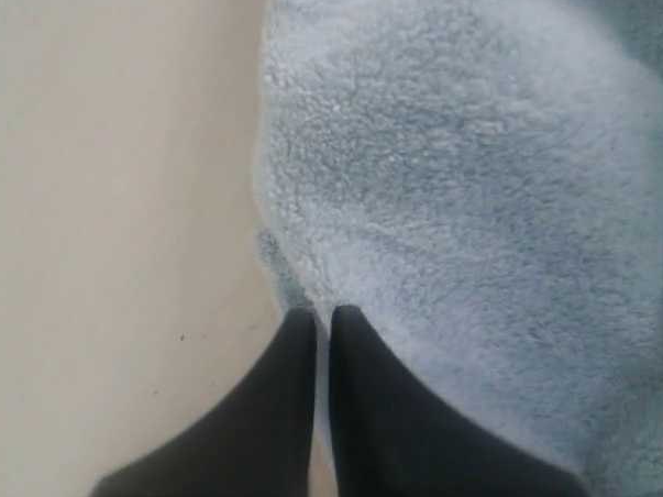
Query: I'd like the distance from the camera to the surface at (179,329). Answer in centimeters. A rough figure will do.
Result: It's 20 centimeters away.
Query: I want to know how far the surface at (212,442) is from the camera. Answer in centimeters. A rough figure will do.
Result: Its depth is about 7 centimeters.
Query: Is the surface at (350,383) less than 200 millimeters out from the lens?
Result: yes
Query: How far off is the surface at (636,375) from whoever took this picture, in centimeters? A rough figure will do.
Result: The camera is 15 centimeters from the surface at (636,375).
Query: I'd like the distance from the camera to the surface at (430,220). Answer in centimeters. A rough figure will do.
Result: About 16 centimeters.
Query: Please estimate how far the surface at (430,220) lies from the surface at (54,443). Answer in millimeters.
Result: Looks like 170 millimeters.
